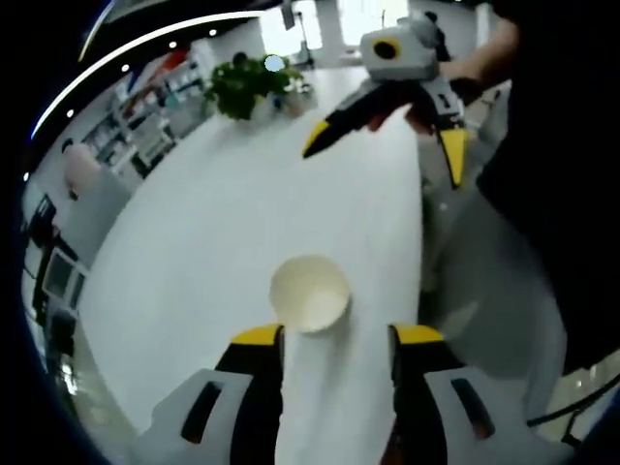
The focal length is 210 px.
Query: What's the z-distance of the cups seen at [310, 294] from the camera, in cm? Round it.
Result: About 18 centimeters
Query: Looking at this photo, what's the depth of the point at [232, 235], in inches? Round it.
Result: About 15 inches
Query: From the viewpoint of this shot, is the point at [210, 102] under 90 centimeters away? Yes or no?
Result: Yes
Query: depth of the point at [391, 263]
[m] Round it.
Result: About 0.30 meters
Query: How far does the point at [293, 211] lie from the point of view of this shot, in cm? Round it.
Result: About 39 centimeters
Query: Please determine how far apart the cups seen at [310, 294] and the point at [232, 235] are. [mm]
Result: About 276 millimeters
